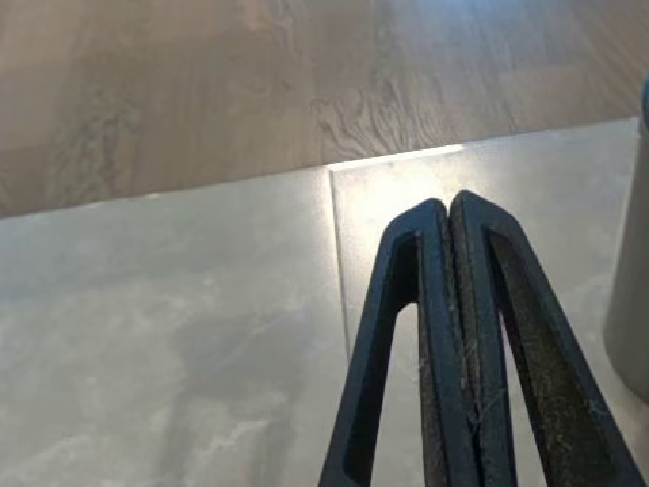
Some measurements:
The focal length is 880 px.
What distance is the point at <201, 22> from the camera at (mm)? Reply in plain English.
The point at <201, 22> appears at a camera distance of 1342 mm.
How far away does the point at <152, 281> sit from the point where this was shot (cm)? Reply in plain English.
From the lens, the point at <152, 281> is about 101.1 cm away.
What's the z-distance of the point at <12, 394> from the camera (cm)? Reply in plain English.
The range from the camera to the point at <12, 394> is 94.0 cm.
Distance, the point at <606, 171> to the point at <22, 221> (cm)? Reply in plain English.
The point at <606, 171> and the point at <22, 221> sit about 71.9 cm from each other.
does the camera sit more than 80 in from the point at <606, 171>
Nope.
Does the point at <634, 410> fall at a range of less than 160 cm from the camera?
Yep.
